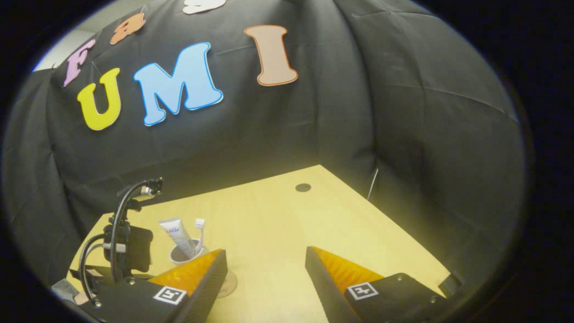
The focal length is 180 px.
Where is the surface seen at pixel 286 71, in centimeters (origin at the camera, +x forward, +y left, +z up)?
(58.7, -0.8, 38.4)

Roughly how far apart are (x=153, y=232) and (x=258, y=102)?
637mm

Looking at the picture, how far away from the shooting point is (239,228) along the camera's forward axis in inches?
17.19

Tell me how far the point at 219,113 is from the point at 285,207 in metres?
0.435

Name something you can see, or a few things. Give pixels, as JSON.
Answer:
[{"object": "cup", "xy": [185, 252]}]

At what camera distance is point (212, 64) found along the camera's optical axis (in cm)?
51.6

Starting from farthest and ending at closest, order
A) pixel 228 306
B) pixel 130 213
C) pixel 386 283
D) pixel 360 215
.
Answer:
1. pixel 130 213
2. pixel 360 215
3. pixel 228 306
4. pixel 386 283

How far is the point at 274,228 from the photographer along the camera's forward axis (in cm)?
42.6

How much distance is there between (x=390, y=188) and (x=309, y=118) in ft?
1.567

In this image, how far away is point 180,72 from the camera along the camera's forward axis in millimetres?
497

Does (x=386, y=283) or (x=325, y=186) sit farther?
(x=325, y=186)

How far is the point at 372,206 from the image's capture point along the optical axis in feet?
1.476

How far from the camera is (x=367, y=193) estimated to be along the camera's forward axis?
86.4 centimetres

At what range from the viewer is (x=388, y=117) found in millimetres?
593

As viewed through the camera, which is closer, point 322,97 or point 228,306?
point 228,306

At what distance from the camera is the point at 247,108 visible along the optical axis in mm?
610

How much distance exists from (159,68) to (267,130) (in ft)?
1.771

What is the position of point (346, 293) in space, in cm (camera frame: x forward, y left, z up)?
(6.7, -3.7, -7.9)
